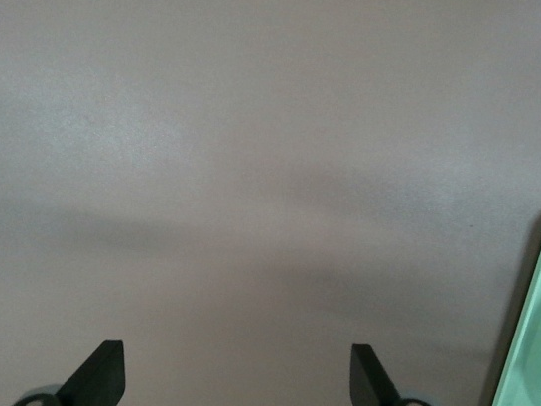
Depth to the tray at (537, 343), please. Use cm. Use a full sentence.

The camera sees the tray at (537, 343) at a depth of 34.9 cm.

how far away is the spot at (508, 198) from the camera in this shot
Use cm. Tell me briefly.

The spot at (508, 198) sits 33.6 cm from the camera.

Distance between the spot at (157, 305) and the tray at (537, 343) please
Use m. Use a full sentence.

Going straight from the spot at (157, 305) to the tray at (537, 343) covers 0.347 m.

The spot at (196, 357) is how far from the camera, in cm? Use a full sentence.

The estimated depth of the spot at (196, 357) from the camera is 33.9 cm.

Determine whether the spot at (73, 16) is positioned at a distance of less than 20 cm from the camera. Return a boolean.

False

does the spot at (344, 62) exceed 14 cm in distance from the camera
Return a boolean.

True

